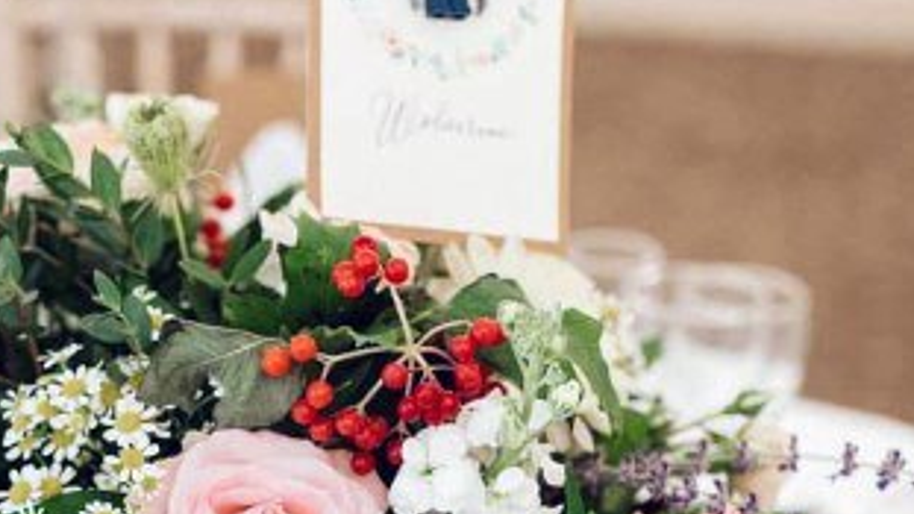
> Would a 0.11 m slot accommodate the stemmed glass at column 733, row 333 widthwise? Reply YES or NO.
YES
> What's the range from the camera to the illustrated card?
Somewhere near 1.08 m.
